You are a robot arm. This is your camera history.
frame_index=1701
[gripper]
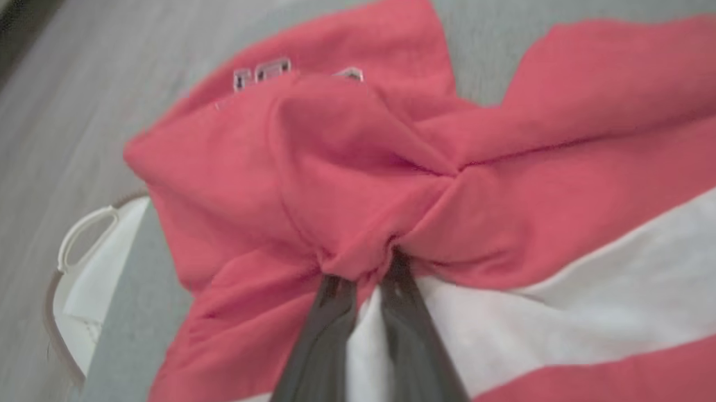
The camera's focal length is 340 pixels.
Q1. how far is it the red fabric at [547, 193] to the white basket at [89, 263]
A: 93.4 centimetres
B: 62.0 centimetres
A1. B

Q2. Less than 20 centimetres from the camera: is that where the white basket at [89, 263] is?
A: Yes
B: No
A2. B

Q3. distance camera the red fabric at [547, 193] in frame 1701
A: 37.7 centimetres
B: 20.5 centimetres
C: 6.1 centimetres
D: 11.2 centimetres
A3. D

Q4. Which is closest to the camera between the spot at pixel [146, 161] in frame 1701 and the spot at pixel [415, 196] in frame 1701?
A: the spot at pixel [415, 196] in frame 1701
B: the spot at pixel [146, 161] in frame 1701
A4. A

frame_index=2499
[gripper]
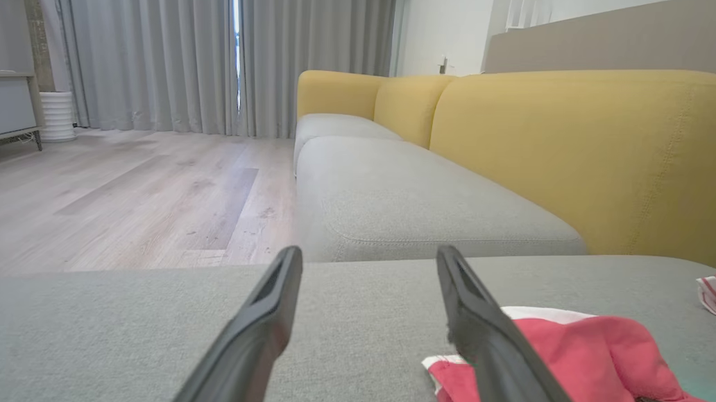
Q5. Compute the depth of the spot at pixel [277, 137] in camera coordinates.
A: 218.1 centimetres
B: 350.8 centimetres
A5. B

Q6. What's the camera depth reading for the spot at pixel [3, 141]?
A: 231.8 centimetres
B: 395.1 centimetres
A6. A

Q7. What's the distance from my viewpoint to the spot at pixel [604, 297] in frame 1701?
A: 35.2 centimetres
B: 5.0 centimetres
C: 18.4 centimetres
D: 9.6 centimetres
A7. D

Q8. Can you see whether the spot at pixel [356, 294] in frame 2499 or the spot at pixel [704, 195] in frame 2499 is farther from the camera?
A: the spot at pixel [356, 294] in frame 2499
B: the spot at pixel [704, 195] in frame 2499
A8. B

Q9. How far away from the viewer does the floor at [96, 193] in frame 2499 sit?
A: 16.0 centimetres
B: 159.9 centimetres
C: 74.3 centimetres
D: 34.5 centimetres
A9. B

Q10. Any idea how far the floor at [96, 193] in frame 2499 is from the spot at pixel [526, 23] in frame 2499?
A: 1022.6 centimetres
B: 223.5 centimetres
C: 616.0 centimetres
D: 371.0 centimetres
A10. B

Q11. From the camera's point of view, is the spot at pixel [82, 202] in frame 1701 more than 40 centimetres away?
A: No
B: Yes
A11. B

